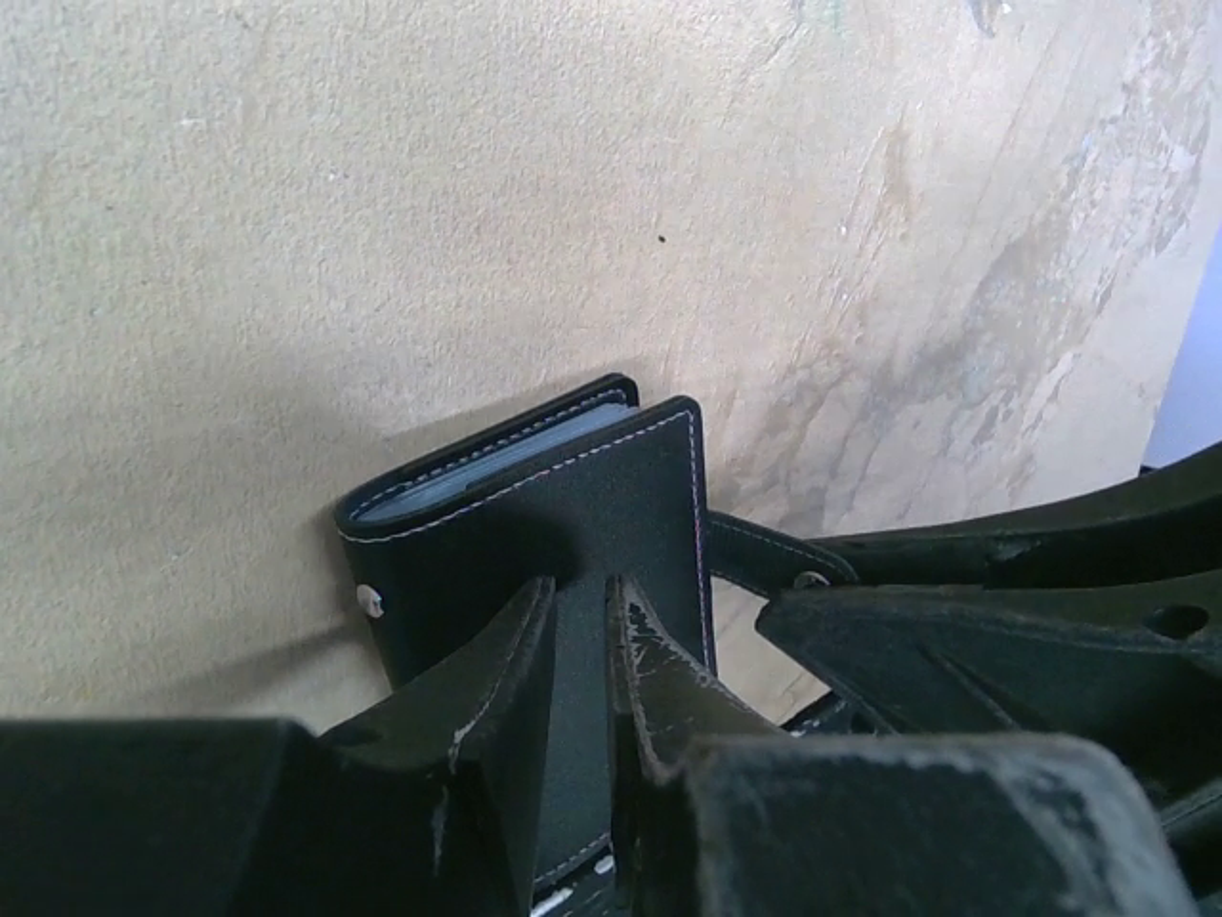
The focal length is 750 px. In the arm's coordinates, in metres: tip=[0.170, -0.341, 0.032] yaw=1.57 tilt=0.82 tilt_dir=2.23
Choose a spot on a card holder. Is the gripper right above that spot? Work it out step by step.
Card holder: at (583, 507)
Spot straight below the gripper: (566, 581)
Gap right in the image ≈ 0.004 m
Gap up in the image ≈ 0.016 m
Image right, in the arm's axes = (cos(yaw), sin(yaw)) = (cos(1.57), sin(1.57)) = (0.001, 1.000)
Image up, in the arm's axes = (-sin(yaw), cos(yaw)) = (-1.000, 0.001)
Move = gap right × image right + gap up × image up = 0.004 × (0.001, 1.000) + 0.016 × (-1.000, 0.001) = (-0.016, 0.004) m
Goal = tip + move = (0.170, -0.341) + (-0.016, 0.004) = (0.154, -0.337) m
Length of the move = √((-0.016)² + 0.004²) = 0.016 m
Lined up (within 0.02 m)? 0.016 < 0.02, so yes
